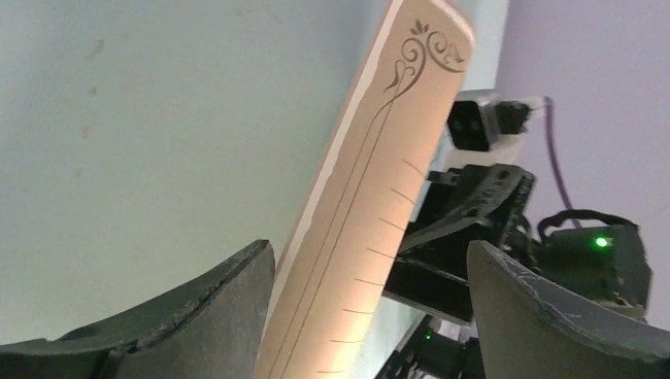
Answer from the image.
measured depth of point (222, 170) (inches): 9
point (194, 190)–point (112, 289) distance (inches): 2
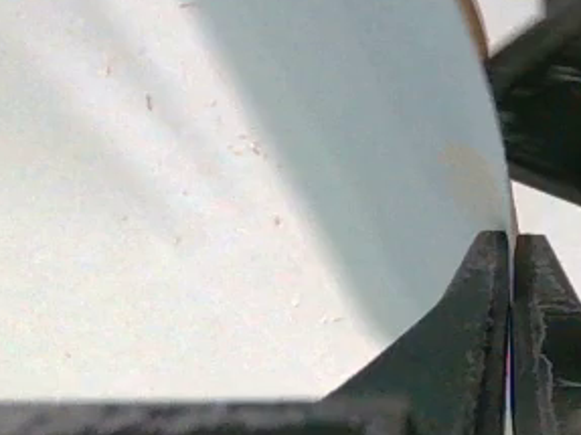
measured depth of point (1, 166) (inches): 13
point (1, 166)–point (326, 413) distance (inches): 12
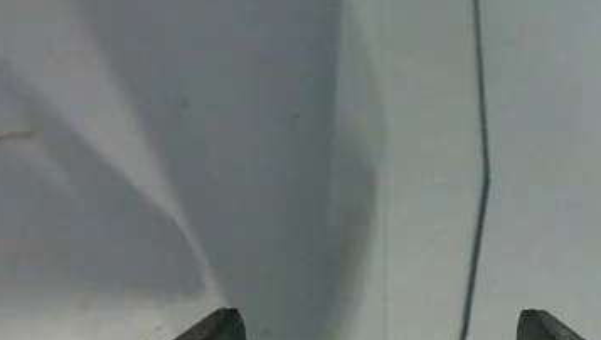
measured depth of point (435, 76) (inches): 6
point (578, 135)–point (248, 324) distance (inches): 4
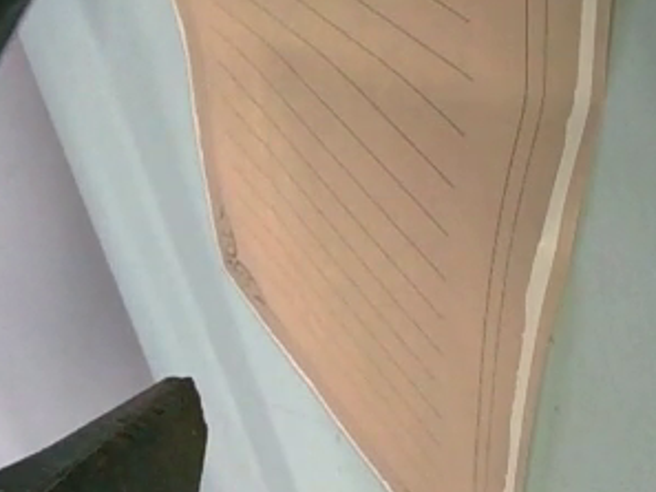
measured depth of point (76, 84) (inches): 20
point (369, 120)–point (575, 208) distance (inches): 3
